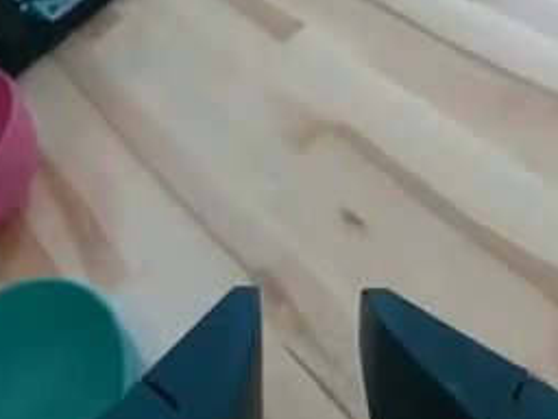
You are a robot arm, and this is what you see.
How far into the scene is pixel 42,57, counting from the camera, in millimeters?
664mm.
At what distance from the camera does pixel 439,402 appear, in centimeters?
7.7cm.
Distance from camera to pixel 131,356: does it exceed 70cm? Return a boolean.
False
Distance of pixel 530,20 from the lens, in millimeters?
485mm.
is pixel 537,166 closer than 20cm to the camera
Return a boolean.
False
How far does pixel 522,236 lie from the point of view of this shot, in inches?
15.9in.
